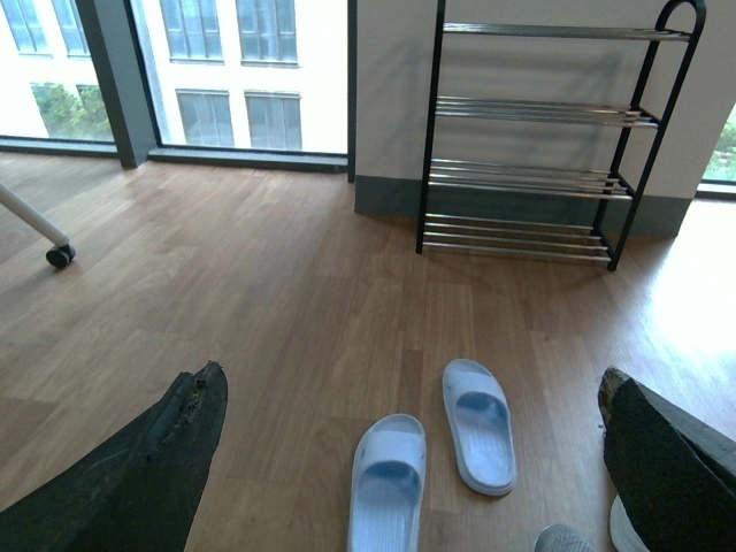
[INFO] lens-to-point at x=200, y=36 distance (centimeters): 177.2
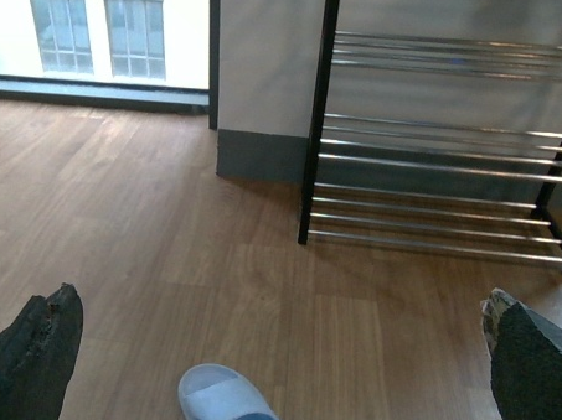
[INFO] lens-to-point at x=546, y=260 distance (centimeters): 92.8
